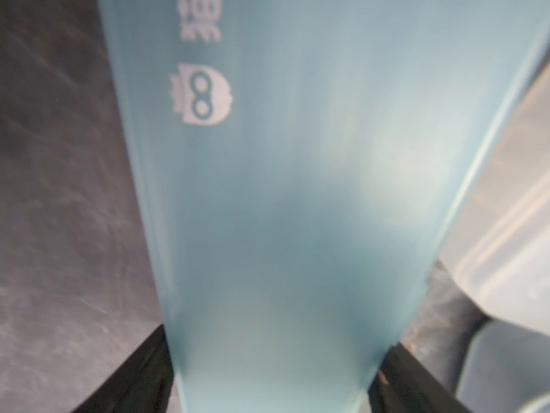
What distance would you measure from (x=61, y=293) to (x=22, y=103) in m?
0.074

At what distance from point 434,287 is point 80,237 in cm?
13.1

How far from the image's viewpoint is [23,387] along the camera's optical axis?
133 mm

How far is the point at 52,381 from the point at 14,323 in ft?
0.164

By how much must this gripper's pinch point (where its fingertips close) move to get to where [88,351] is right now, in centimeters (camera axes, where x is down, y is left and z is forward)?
(2.0, 9.1, 1.8)

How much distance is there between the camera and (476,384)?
0.098 metres

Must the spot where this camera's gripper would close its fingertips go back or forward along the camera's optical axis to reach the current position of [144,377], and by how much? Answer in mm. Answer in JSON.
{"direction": "back", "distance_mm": 24}

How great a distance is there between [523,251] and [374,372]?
0.188ft

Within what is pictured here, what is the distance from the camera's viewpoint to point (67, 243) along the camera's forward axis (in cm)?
8.2

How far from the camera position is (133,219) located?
0.077 meters

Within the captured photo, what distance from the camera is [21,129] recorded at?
6.2 centimetres

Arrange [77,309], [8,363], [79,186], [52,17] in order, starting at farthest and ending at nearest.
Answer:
[8,363]
[77,309]
[79,186]
[52,17]

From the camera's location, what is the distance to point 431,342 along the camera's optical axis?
0.106 meters

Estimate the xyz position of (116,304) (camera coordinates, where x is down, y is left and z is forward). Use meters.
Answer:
(0.039, 0.069, 0.097)

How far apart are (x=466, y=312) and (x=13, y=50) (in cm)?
16.5

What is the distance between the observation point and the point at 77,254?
0.275 feet

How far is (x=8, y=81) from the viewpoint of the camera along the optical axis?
5.7cm

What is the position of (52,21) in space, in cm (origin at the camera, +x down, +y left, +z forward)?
(-4.0, 5.2, 5.1)

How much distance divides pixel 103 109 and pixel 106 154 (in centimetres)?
1.2

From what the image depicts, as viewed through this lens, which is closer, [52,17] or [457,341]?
[52,17]

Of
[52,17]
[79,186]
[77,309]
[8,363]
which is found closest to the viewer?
[52,17]

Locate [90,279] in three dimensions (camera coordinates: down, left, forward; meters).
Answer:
(0.028, 0.075, 0.090)

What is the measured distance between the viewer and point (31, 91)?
0.190 feet

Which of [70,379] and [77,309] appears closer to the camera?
[77,309]

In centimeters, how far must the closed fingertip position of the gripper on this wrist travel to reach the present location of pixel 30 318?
10.9

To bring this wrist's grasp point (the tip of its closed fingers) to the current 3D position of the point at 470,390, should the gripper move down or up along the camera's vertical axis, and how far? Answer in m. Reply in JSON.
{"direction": "down", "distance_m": 0.022}

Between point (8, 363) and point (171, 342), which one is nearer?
point (171, 342)
